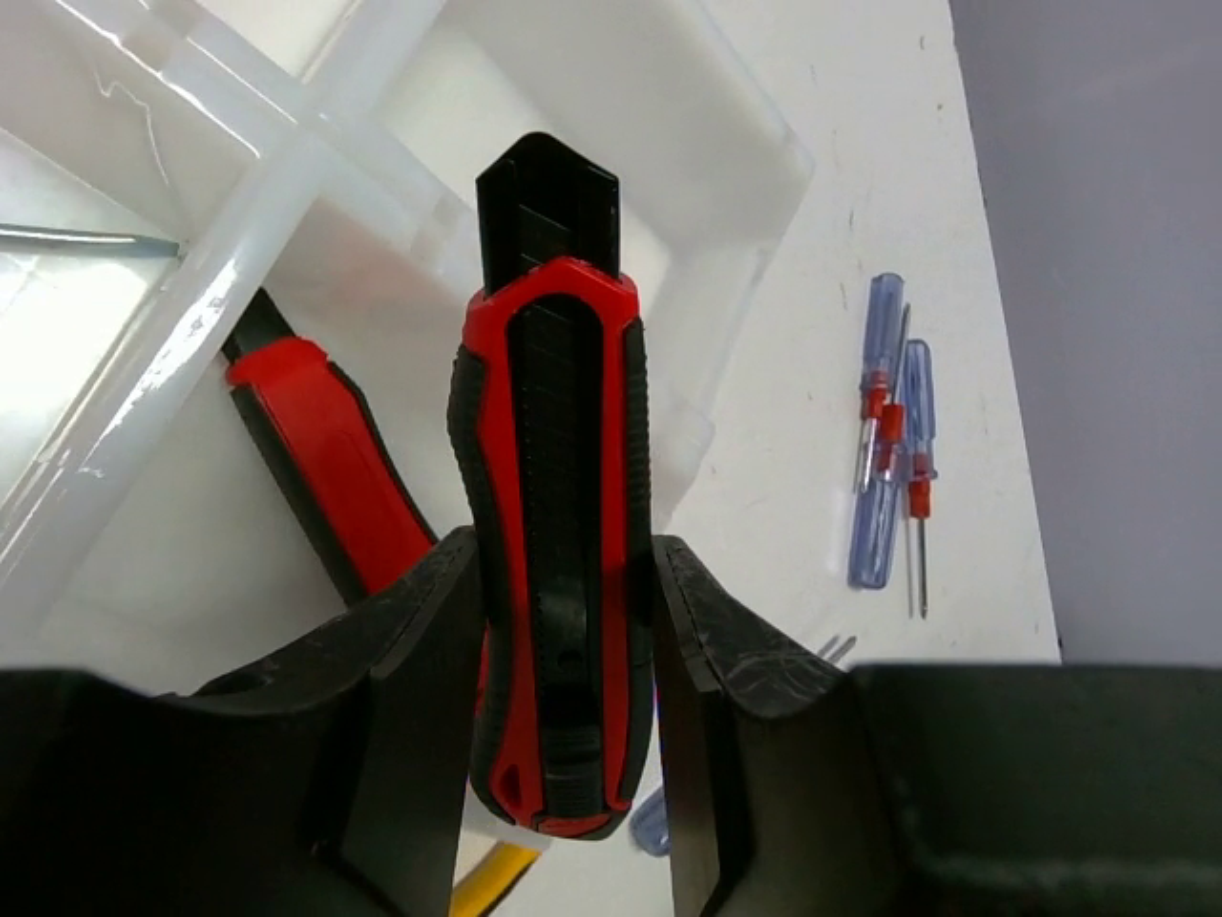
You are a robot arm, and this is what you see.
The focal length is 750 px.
Going by the picture alone, is the white divided tray at pixel (308, 142) up or down from the red-and-black utility knife at pixel (548, 405)? One word.
up

right or left: where does the white divided tray at pixel (308, 142) have to go to get to the red-and-black utility knife at pixel (548, 405)?
right

Would you say the red-and-black utility knife at pixel (548, 405) is narrower than 0.05 metres? (Y/N)
Y.

